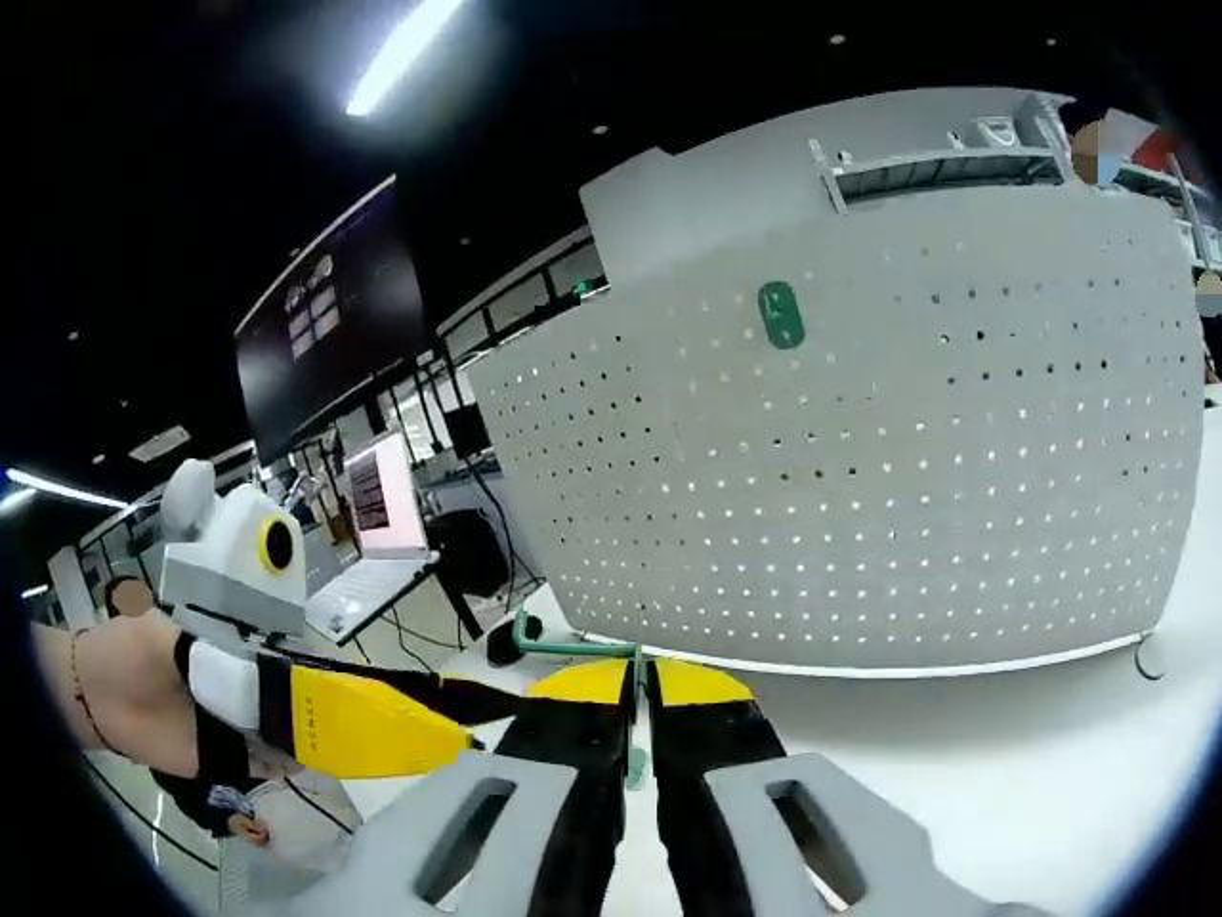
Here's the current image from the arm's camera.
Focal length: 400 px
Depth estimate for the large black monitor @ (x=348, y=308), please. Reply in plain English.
Roughly 506 millimeters.

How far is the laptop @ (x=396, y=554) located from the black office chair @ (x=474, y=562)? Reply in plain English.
Roughly 1935 millimeters in a straight line.

